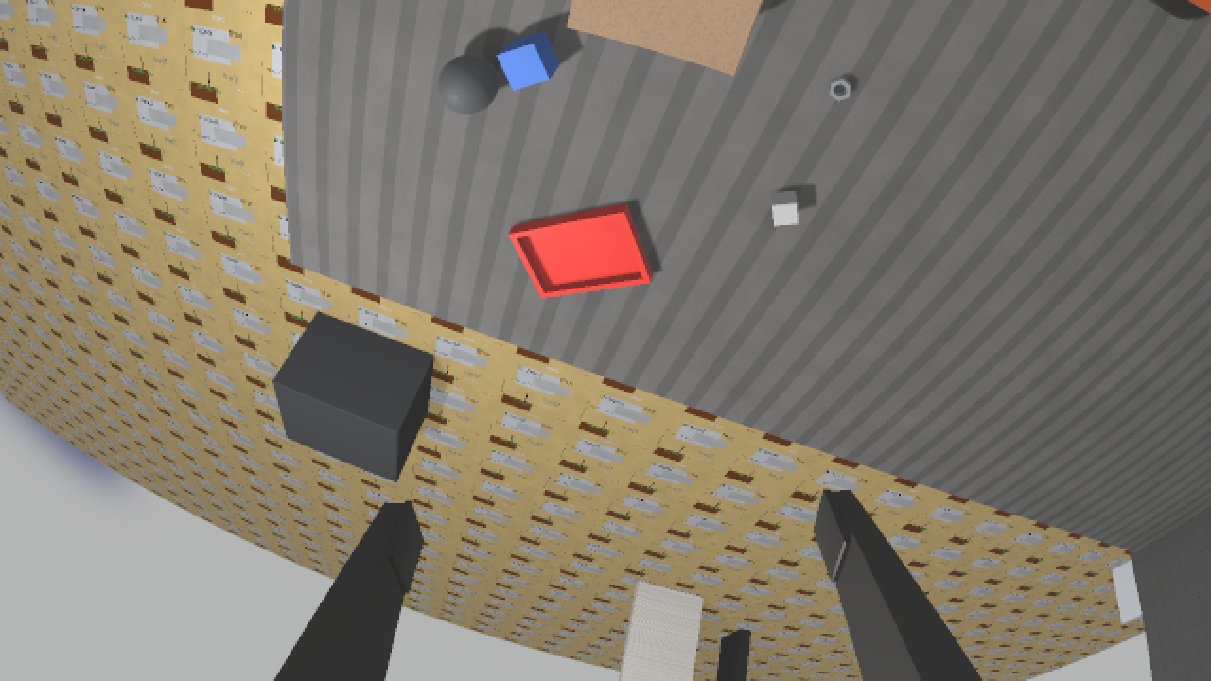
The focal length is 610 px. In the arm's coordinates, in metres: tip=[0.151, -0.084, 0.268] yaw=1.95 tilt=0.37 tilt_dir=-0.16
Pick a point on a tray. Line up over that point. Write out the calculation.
Tray: at (583, 252)
Going straight down, the gripper lands at: (703, 43)
Offset right in the picture ≈ -0.081 m
Offset up in the picture ≈ -0.172 m
Picture right, in the arm's axes = (cos(yaw), sin(yaw)) = (cos(1.95), sin(1.95)) = (-0.370, 0.929)
Picture up, in the arm's axes = (-sin(yaw), cos(yaw)) = (-0.929, -0.370)
Move = offset right * picture right + offset up * picture up = -0.081 * (-0.370, 0.929) + (-0.172) * (-0.929, -0.370) = (0.190, -0.012) m
Target = tip + move = (0.151, -0.084) + (0.190, -0.012) = (0.341, -0.096) m
Length of the move = sqrt(0.190^2 + (-0.012)^2) = 0.190 m
Lined up before the move (within 0.02 m)? 0.190 >= 0.02, so no
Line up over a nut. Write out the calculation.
Nut: at (839, 82)
Going straight down, the gripper lands at: (703, 43)
Offset right in the picture ≈ 0.085 m
Offset up in the picture ≈ -0.012 m
Picture right, in the arm's axes = (cos(yaw), sin(yaw)) = (cos(1.95), sin(1.95)) = (-0.370, 0.929)
Picture up, in the arm's axes = (-sin(yaw), cos(yaw)) = (-0.929, -0.370)
Move = offset right * picture right + offset up * picture up = 0.085 * (-0.370, 0.929) + (-0.012) * (-0.929, -0.370) = (-0.020, 0.083) m
Target = tip + move = (0.151, -0.084) + (-0.020, 0.083) = (0.131, -0.001) m
Length of the move = sqrt((-0.020)^2 + 0.083^2) = 0.085 m
Lined up before the move (within 0.02 m)? 0.085 >= 0.02, so no
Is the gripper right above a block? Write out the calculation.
Block: at (528, 61)
Going straight down, the gripper lands at: (703, 43)
Offset right in the picture ≈ -0.103 m
Offset up in the picture ≈ -0.007 m
Picture right, in the arm's axes = (cos(yaw), sin(yaw)) = (cos(1.95), sin(1.95)) = (-0.370, 0.929)
Picture up, in the arm's axes = (-sin(yaw), cos(yaw)) = (-0.929, -0.370)
Move = offset right * picture right + offset up * picture up = -0.103 * (-0.370, 0.929) + (-0.007) * (-0.929, -0.370) = (0.045, -0.093) m
Target = tip + move = (0.151, -0.084) + (0.045, -0.093) = (0.196, -0.177) m
Length of the move = sqrt(0.045^2 + (-0.093)^2) = 0.103 m
Lined up (within 0.02 m)? 0.103 >= 0.02, so no
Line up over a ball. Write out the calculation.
Ball: at (468, 84)
Going straight down, the gripper lands at: (703, 43)
Offset right in the picture ≈ -0.139 m
Offset up in the picture ≈ -0.018 m
Picture right, in the arm's axes = (cos(yaw), sin(yaw)) = (cos(1.95), sin(1.95)) = (-0.370, 0.929)
Picture up, in the arm's axes = (-sin(yaw), cos(yaw)) = (-0.929, -0.370)
Move = offset right * picture right + offset up * picture up = -0.139 * (-0.370, 0.929) + (-0.018) * (-0.929, -0.370) = (0.068, -0.122) m
Target = tip + move = (0.151, -0.084) + (0.068, -0.122) = (0.219, -0.206) m
Length of the move = sqrt(0.068^2 + (-0.122)^2) = 0.140 m
Lined up before the move (within 0.02 m)? 0.140 >= 0.02, so no
